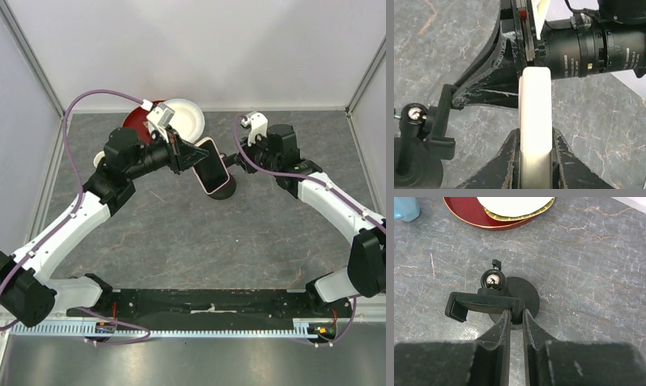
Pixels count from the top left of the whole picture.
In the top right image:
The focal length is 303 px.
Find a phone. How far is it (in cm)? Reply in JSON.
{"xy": [537, 109], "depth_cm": 11.7}
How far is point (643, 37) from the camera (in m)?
0.270
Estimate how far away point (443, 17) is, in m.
0.640
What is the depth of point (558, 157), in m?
0.105
